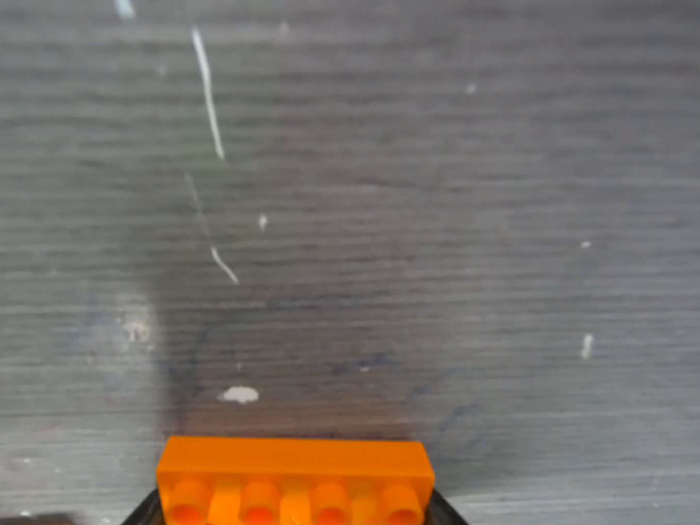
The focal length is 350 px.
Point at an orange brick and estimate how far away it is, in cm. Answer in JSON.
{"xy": [322, 504], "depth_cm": 7.8}
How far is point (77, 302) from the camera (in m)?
0.068
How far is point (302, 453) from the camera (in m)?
0.082
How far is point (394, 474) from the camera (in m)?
0.080
